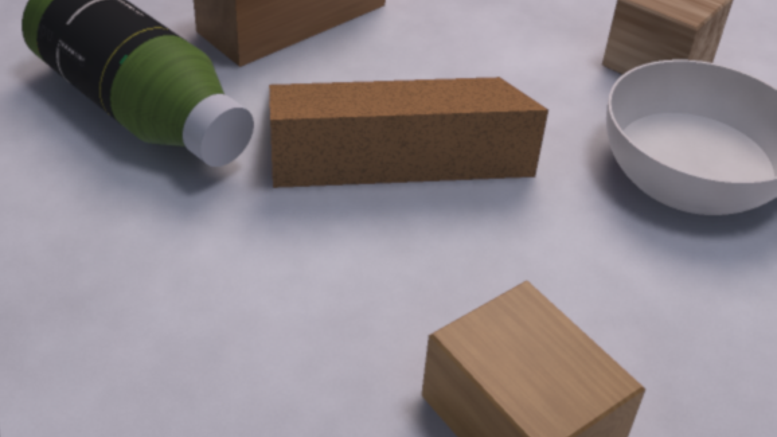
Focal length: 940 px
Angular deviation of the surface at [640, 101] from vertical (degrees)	26°
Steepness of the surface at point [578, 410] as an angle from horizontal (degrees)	0°
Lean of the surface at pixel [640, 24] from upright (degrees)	0°
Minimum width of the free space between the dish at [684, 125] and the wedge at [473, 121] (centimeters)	3.1 cm
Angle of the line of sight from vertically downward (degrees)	46°
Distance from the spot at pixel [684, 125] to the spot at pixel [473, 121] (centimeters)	12.1 cm
